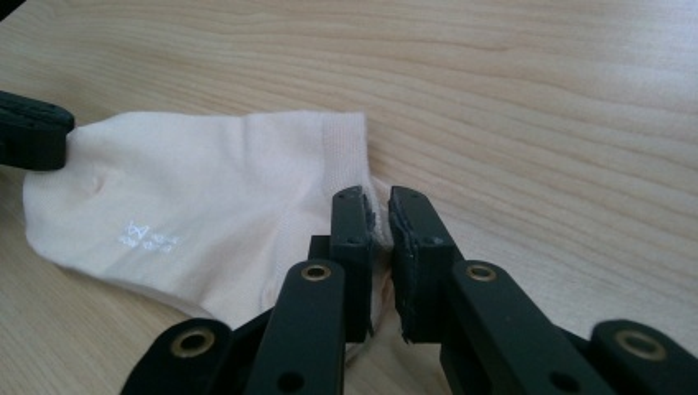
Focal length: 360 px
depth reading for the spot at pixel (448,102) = 148 mm
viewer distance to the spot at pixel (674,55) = 130 mm
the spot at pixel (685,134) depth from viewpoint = 115 mm
